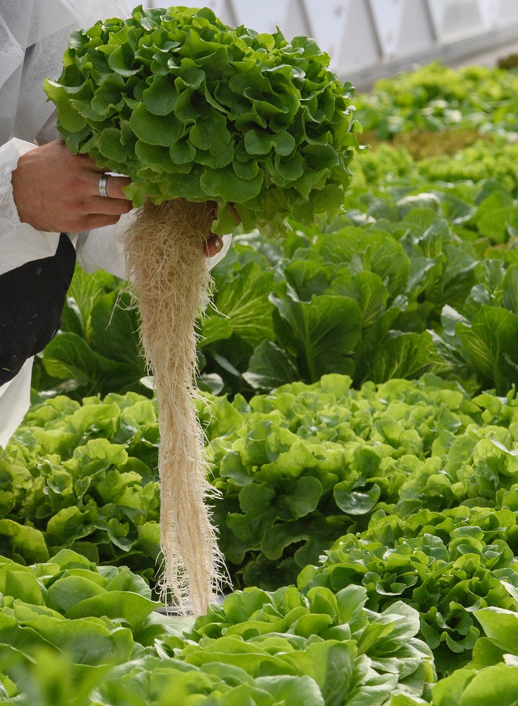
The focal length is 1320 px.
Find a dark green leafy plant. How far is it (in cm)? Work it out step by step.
Pixel: (208, 116)
Edge pixels: (64, 69), (350, 158)
Size in the image = sqrt((350 - 64)^2 + (158 - 69)^2) = 300 px
True size ≈ 25.9 cm
Depth = focal length * true size / size in the image = 1320 * 25.9 / 300 = 114.0 cm
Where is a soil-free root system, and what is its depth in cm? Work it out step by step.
Pixel: (173, 371)
Edge pixels: (167, 201), (195, 614)
Size in the image = sqrt((195 - 167)^2 + (614 - 201)^2) = 414 px
True size ≈ 40.2 cm
Depth = focal length * true size / size in the image = 1320 * 40.2 / 414 = 128.2 cm
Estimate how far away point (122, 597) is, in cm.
109.3
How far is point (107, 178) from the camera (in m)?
1.173
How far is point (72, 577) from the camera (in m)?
1.100
